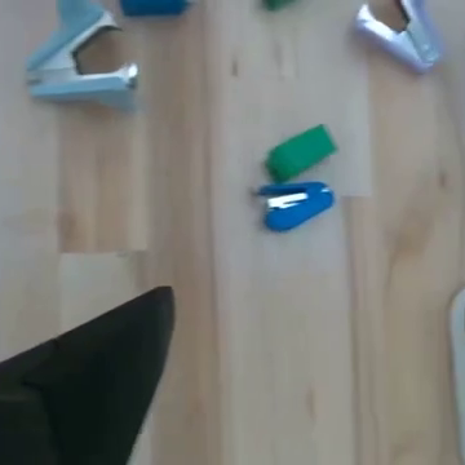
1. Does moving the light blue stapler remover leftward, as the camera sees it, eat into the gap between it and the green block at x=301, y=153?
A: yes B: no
B
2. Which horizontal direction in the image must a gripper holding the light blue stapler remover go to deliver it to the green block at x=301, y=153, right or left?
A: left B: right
B
